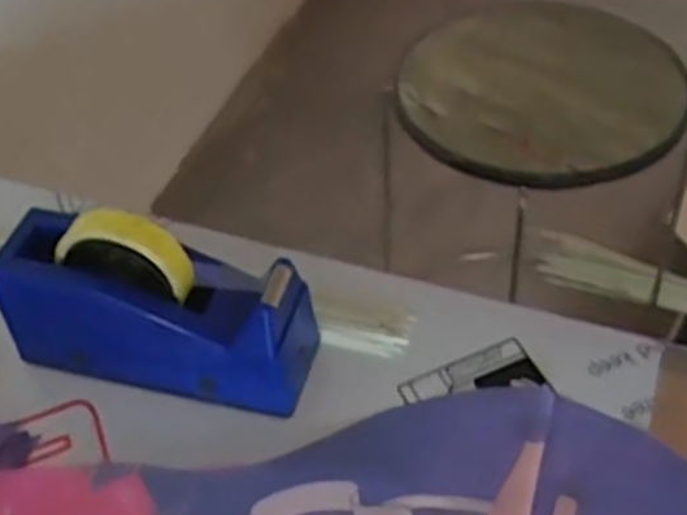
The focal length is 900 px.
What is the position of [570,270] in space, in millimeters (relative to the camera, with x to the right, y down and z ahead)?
(319, 18, 1261)

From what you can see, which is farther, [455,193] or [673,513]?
[455,193]

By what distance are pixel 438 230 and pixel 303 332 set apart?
82.6 centimetres

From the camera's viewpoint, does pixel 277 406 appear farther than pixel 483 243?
No

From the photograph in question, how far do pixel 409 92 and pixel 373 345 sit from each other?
0.40 m

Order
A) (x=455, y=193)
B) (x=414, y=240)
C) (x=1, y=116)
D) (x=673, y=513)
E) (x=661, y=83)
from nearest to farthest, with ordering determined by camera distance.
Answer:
(x=673, y=513) → (x=661, y=83) → (x=455, y=193) → (x=414, y=240) → (x=1, y=116)

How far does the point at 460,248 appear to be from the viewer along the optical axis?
141.2 cm

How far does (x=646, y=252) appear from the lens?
1.39 meters

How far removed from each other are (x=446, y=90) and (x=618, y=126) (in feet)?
0.60

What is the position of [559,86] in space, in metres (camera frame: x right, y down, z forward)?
(0.223, -0.177, 0.927)

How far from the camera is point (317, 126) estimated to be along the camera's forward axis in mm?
1663

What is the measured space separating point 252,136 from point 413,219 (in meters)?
0.46

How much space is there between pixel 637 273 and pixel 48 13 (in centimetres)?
140.9

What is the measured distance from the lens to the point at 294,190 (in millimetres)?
1749

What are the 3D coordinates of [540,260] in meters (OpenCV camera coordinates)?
(0.278, 0.004, 1.266)

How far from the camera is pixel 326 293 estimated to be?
653mm

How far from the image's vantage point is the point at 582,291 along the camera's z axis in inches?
49.43

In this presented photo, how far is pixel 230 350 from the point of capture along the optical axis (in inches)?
22.03

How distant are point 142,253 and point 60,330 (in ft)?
0.30

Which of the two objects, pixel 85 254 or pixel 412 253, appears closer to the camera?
pixel 85 254

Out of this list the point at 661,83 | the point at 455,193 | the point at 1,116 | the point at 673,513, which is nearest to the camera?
the point at 673,513

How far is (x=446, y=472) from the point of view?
55.5cm

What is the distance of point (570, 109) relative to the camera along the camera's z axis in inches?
36.11
